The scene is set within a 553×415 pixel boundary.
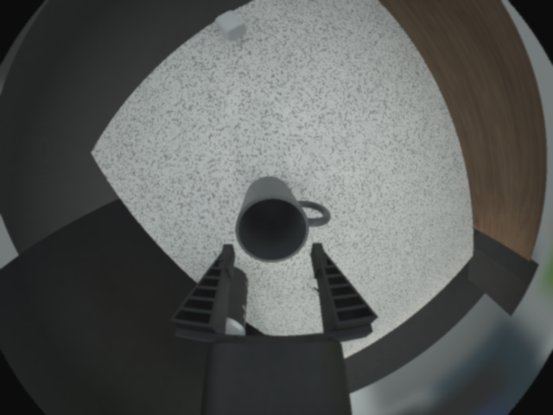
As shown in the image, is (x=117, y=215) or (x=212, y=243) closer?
(x=212, y=243)

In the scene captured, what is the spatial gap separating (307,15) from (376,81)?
0.16 meters

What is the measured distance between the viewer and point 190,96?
229 millimetres

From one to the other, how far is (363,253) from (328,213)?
0.17 meters

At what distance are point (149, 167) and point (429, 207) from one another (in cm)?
52.8

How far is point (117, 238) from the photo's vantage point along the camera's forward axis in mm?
474

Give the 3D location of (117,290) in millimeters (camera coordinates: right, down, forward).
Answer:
(-441, 229, 373)

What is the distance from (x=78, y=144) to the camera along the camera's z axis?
86.3cm

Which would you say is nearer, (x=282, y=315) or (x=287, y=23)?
(x=287, y=23)

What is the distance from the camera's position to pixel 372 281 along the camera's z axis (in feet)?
1.16

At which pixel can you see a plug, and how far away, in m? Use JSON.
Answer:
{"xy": [231, 25], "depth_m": 0.173}

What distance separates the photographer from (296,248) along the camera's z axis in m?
0.19

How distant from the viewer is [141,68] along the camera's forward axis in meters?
0.79

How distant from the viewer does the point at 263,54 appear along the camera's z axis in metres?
0.22

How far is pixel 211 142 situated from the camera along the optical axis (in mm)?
253

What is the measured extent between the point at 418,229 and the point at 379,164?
0.18 m

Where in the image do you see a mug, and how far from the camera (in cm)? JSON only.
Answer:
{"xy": [275, 221], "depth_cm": 28.2}

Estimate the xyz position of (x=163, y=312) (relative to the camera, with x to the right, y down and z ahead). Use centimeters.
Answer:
(-35.2, 32.7, 46.8)

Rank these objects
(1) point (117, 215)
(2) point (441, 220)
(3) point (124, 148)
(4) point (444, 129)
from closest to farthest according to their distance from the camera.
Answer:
(3) point (124, 148) < (4) point (444, 129) < (2) point (441, 220) < (1) point (117, 215)
